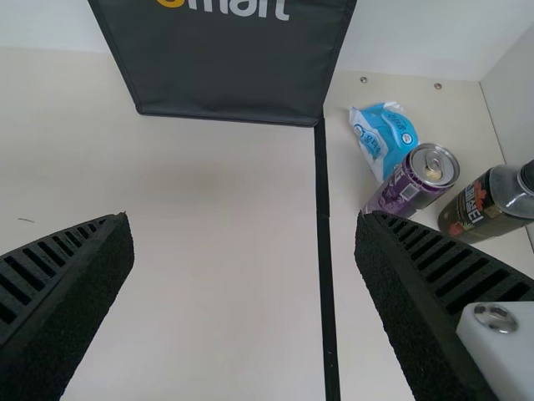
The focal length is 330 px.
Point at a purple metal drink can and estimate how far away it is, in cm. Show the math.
Pixel: (427, 173)
Opposite edges: (393, 169), (428, 204)
Span in the image = √((428 − 393)² + (204 − 169)²) = 49 px
Actual span ≈ 5.3 cm
Depth = focal length × actual span / span in the image = 330 × 5.3 / 49 = 35.7 cm
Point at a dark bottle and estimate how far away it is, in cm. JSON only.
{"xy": [494, 206], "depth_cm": 36.9}
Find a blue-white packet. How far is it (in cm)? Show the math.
Pixel: (386, 134)
Opposite edges: (360, 148), (410, 123)
Span in the image = √((410 − 360)² + (148 − 123)²) = 56 px
Actual span ≈ 8.1 cm
Depth = focal length × actual span / span in the image = 330 × 8.1 / 56 = 47.7 cm
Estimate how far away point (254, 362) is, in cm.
38.7
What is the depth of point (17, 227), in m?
0.435
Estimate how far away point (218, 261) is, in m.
0.435
